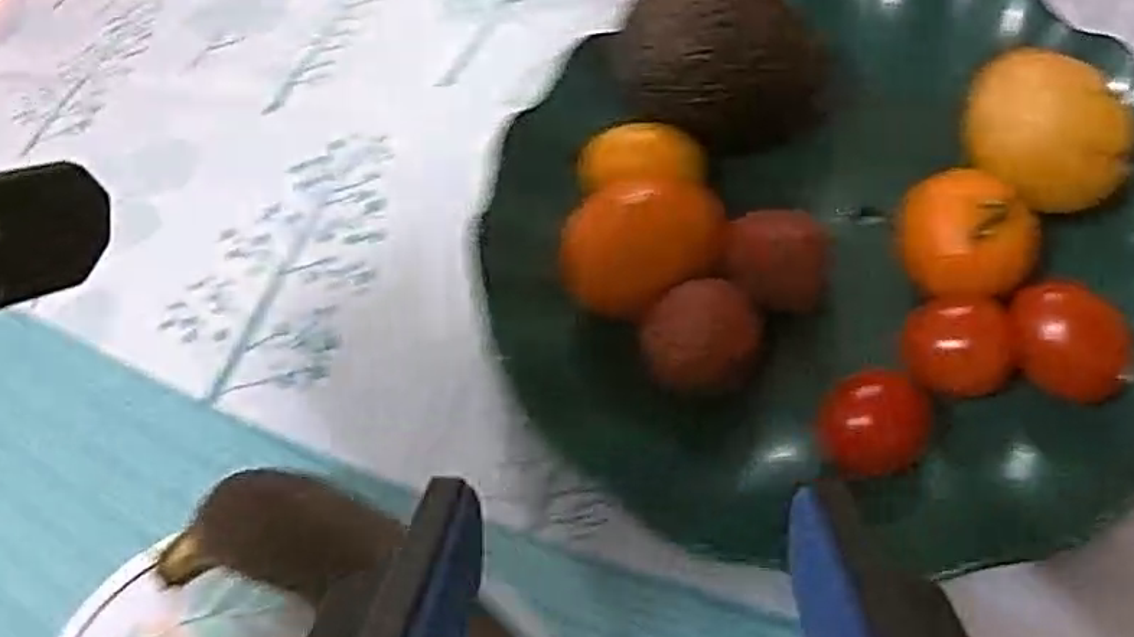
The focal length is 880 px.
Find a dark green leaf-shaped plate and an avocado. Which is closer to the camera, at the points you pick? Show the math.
Dark green leaf-shaped plate: pixel (1019, 473), depth ~ 21.4 cm
Avocado: pixel (714, 56), depth ~ 27.1 cm
Comparison: 21.4 < 27.1
Closer to the camera: dark green leaf-shaped plate
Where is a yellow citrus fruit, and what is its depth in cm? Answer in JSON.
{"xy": [1043, 121], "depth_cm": 23.8}
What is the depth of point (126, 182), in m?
0.359
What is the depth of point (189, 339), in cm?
29.7
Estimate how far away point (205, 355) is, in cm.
29.2
